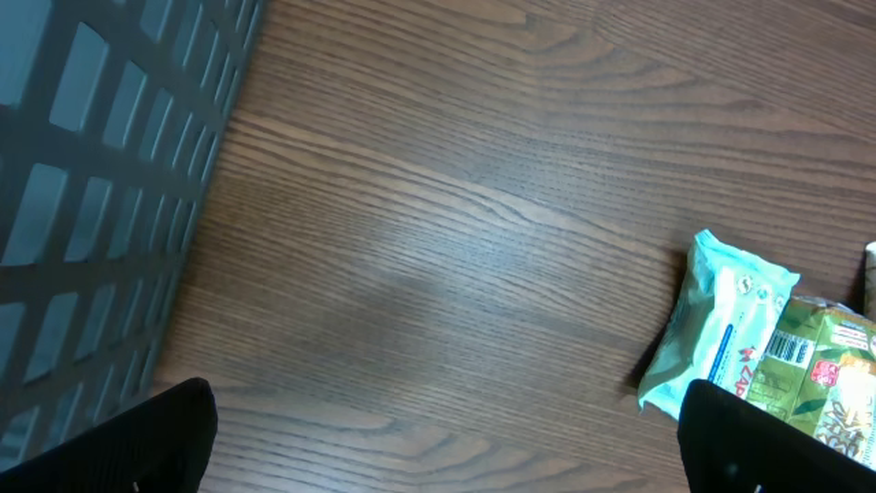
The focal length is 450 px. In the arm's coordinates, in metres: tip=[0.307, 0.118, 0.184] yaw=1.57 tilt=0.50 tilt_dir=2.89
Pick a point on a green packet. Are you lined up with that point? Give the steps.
Green packet: pixel (813, 385)
Going straight down, the gripper lands at: (398, 307)
Offset right in the image ≈ 0.273 m
Offset up in the image ≈ -0.050 m
Image right, in the arm's axes = (cos(yaw), sin(yaw)) = (cos(1.57), sin(1.57)) = (0.001, 1.000)
Image up, in the arm's axes = (-sin(yaw), cos(yaw)) = (-1.000, 0.001)
Move = offset right · image right + offset up · image up = 0.273 · (0.001, 1.000) + (-0.050) · (-1.000, 0.001) = (0.050, 0.273) m
New position = tip + move = (0.307, 0.118) + (0.050, 0.273) = (0.357, 0.391) m
Distance to move = √(0.050² + 0.273²) = 0.278 m
Lined up (within 0.02 m)? 0.278 ≥ 0.02, so no
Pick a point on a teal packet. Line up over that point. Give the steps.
Teal packet: pixel (737, 286)
Going straight down, the gripper lands at: (398, 307)
Offset right in the image ≈ 0.213 m
Offset up in the image ≈ 0.016 m
Image right, in the arm's axes = (cos(yaw), sin(yaw)) = (cos(1.57), sin(1.57)) = (0.001, 1.000)
Image up, in the arm's axes = (-sin(yaw), cos(yaw)) = (-1.000, 0.001)
Move = offset right · image right + offset up · image up = 0.213 · (0.001, 1.000) + 0.016 · (-1.000, 0.001) = (-0.016, 0.213) m
New position = tip + move = (0.307, 0.118) + (-0.016, 0.213) = (0.291, 0.331) m
Distance to move = √((-0.016)² + 0.213²) = 0.214 m
Lined up already (within 0.02 m)? 0.214 ≥ 0.02, so no
